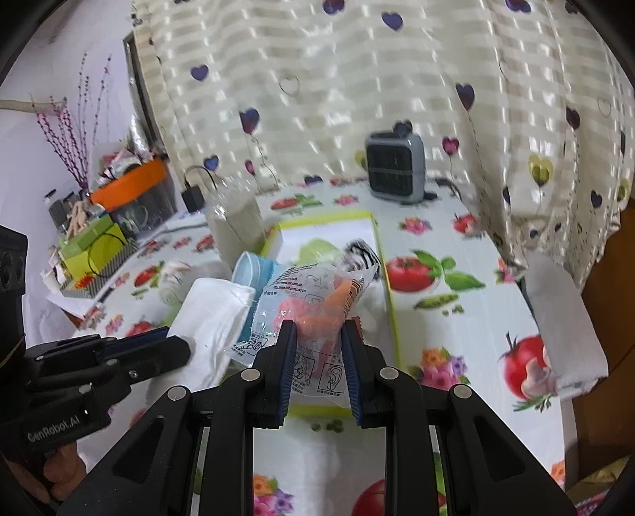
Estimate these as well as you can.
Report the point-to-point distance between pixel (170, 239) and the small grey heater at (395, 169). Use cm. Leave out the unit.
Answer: 54.9
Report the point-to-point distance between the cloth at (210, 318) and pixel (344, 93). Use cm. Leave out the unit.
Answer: 53.3
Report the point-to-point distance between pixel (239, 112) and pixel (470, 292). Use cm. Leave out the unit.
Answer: 59.8
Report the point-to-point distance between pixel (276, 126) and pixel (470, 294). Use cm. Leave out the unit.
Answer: 52.4
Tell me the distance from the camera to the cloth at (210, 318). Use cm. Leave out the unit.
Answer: 14.4
